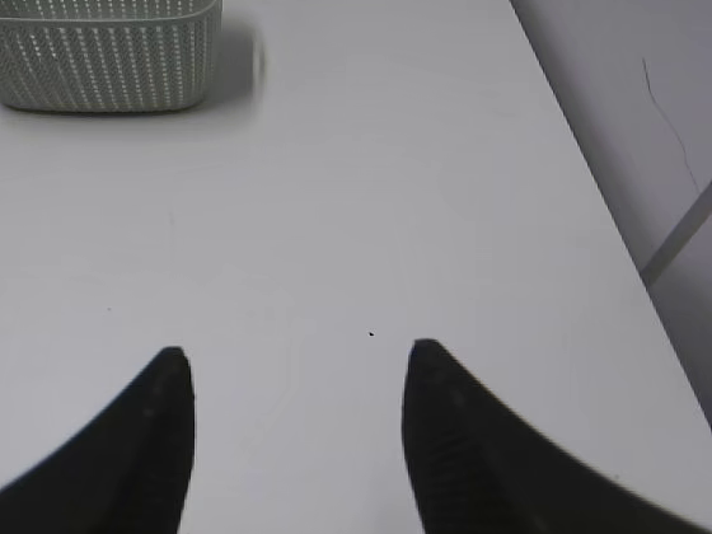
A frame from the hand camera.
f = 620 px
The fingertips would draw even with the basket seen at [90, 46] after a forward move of 368 millimetres.
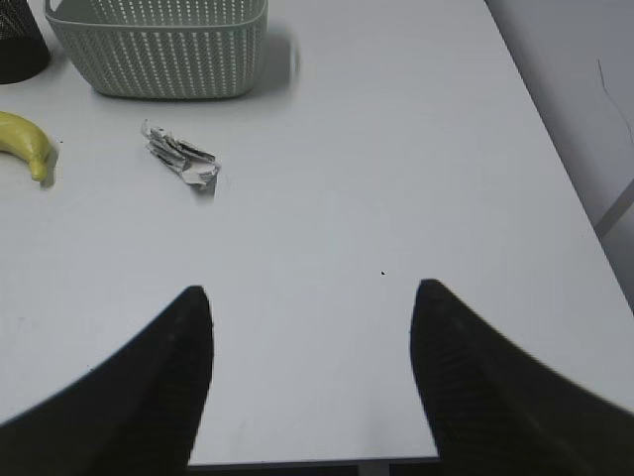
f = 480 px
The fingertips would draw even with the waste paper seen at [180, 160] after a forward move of 325 millimetres.
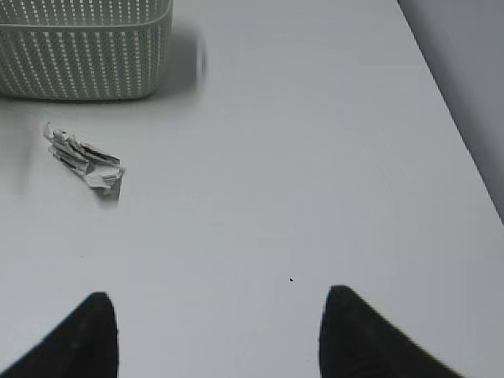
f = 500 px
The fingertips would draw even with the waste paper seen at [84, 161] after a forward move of 323 millimetres.
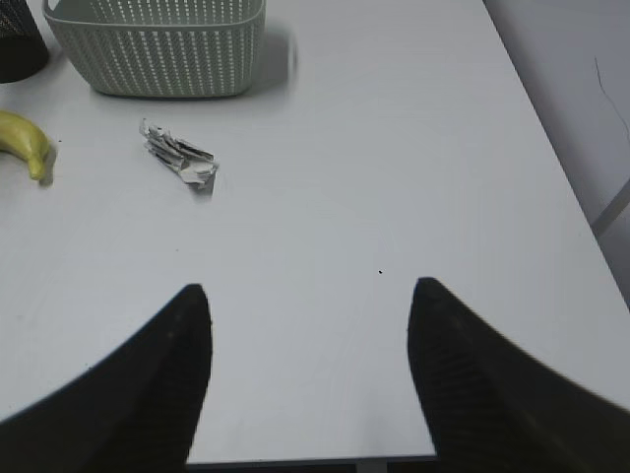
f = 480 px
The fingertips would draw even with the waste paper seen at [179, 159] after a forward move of 324 millimetres.
